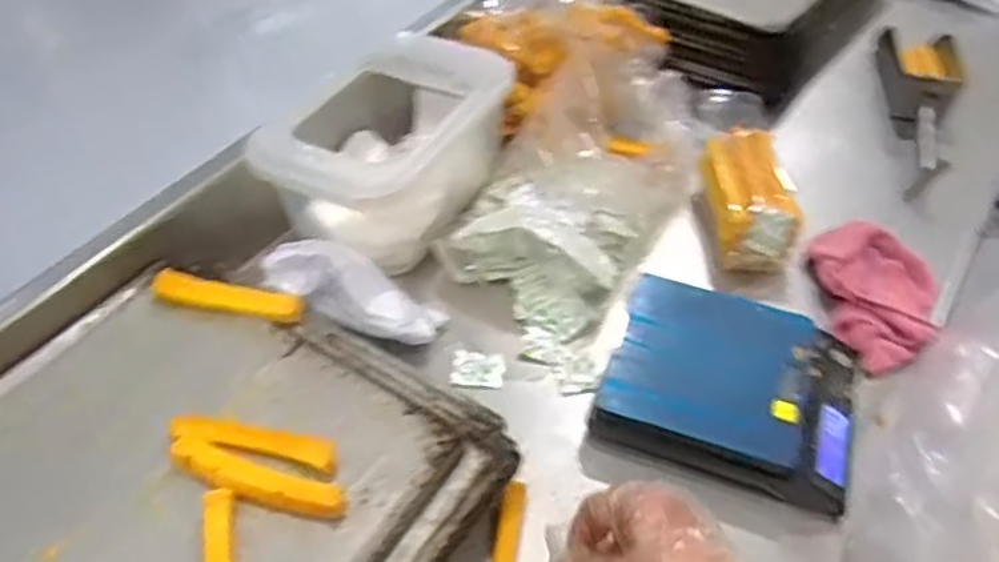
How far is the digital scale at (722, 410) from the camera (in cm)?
63.5
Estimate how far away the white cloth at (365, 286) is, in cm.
68.8
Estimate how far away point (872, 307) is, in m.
0.69
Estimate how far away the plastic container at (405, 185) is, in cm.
77.0
